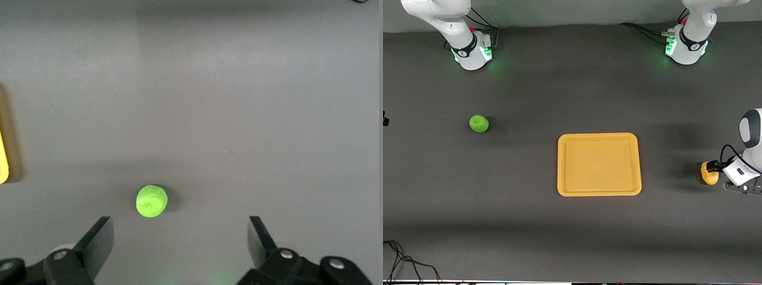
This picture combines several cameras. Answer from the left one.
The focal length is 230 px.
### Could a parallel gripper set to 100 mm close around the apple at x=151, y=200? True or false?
true

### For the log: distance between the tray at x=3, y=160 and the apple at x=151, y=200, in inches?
Just about 15.1 in.

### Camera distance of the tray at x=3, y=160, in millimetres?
Approximately 562 mm.

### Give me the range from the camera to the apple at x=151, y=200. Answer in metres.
It's about 0.542 m away.

